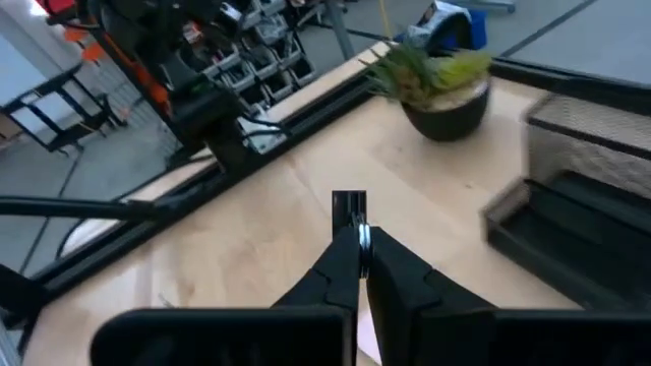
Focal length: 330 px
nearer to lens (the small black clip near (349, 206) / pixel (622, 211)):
small black clip near (349, 206)
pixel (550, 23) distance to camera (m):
2.06
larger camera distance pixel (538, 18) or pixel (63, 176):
pixel (63, 176)
